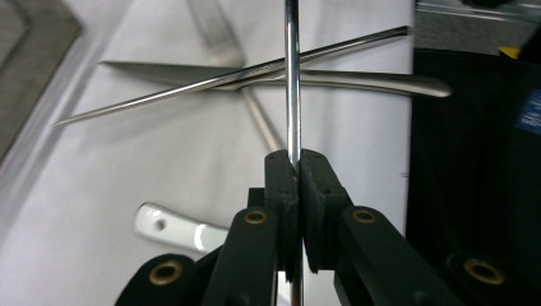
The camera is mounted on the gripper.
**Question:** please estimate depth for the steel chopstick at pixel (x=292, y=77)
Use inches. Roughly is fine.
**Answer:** In camera coordinates, the steel chopstick at pixel (x=292, y=77) has a depth of 4 inches.

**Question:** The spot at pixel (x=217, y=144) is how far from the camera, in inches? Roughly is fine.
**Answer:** The distance between the lens and the spot at pixel (x=217, y=144) is 7 inches.

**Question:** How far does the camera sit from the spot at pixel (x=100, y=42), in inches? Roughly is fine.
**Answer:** In this image, the depth of the spot at pixel (x=100, y=42) is roughly 8 inches.

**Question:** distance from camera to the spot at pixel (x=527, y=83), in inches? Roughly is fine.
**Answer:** The photo places the spot at pixel (x=527, y=83) at a depth of 9 inches.

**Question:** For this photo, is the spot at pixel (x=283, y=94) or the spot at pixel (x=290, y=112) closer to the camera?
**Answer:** Depth-wise, of the spot at pixel (x=283, y=94) and the spot at pixel (x=290, y=112), the nearer is the spot at pixel (x=290, y=112).

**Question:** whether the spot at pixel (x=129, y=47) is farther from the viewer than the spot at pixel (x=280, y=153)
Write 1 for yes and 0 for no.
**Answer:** 1

